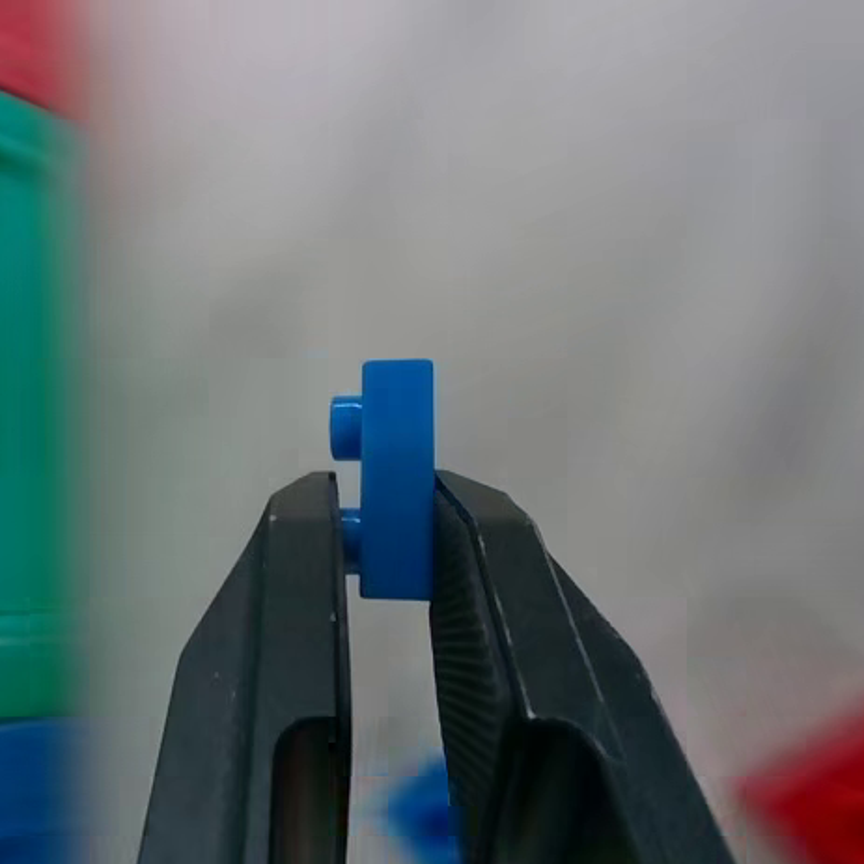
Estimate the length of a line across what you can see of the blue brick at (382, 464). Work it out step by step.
Real span: about 2.9 cm
Opposite edges: (381, 361), (385, 598)
Span in the image = sqrt((385 - 381)^2 + (598 - 361)^2) = 237 px
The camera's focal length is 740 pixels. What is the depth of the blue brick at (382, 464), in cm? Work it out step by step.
Depth = focal length * real span / span in the image = 740 * 2.9 / 237 = 9.1 cm
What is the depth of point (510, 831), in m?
0.065
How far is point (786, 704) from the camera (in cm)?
11.9
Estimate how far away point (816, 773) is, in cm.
11.4
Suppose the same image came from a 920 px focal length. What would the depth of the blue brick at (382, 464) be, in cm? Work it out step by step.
Depth = focal length * real span / span in the image = 920 * 2.9 / 237 = 11.3 cm
